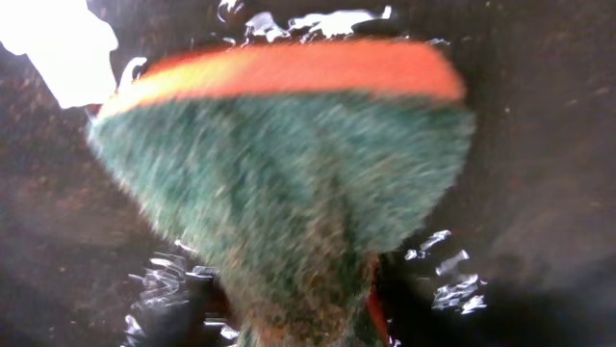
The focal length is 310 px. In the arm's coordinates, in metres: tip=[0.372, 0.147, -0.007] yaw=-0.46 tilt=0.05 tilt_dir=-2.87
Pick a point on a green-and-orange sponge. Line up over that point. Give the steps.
Green-and-orange sponge: pixel (283, 148)
Going straight down, the gripper lands at: (305, 285)
Gap right in the picture ≈ -0.004 m
Gap up in the picture ≈ 0.049 m
Picture right, in the arm's axes = (cos(yaw), sin(yaw)) = (cos(-0.46), sin(-0.46)) = (0.896, -0.444)
Picture up, in the arm's axes = (-sin(yaw), cos(yaw)) = (0.444, 0.896)
Move = gap right × picture right + gap up × picture up = -0.004 × (0.896, -0.444) + 0.049 × (0.444, 0.896) = (0.018, 0.046) m
New position = tip + move = (0.372, 0.147) + (0.018, 0.046) = (0.390, 0.193) m
Length of the move = √(0.018² + 0.046²) = 0.049 m
Already lined up (within 0.02 m)? 0.049 ≥ 0.02, so no
